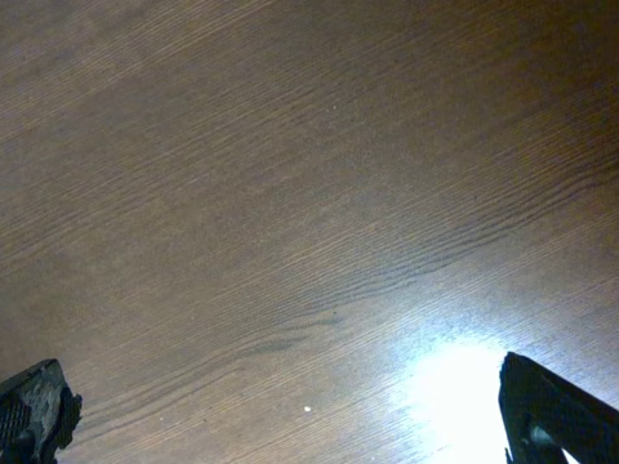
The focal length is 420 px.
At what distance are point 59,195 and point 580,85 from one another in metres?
0.47

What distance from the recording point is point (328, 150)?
0.37 m

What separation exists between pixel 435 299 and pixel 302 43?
0.26 meters

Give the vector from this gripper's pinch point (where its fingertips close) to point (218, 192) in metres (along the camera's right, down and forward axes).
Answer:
(-0.070, -0.069, 0.265)

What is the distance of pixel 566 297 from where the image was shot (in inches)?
15.85

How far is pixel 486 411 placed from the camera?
40.0cm

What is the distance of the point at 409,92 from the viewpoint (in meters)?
0.38

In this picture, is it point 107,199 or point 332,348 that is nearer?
point 107,199

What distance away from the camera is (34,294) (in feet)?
1.13

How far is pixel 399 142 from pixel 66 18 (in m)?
0.31

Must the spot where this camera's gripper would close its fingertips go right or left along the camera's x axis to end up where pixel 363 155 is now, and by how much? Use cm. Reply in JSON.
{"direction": "right", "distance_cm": 5.6}

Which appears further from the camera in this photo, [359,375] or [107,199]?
[359,375]

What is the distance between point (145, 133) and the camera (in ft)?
1.15

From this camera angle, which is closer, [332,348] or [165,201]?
[165,201]

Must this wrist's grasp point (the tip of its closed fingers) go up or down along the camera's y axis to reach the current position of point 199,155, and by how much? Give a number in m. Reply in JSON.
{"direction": "up", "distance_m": 0.101}

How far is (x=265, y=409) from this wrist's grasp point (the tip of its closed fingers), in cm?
30.8

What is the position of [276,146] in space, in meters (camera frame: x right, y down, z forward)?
(-0.029, -0.075, 0.364)

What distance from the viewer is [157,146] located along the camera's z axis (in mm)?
352

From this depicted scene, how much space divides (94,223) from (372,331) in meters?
0.26

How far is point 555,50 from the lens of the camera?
389mm

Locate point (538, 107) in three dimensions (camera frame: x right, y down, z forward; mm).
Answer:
(202, -110, 390)

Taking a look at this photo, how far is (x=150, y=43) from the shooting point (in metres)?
0.35

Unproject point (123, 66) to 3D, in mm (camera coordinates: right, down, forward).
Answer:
(-161, -143, 345)

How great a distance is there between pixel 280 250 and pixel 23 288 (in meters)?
0.23

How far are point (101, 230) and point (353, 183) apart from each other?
225 millimetres
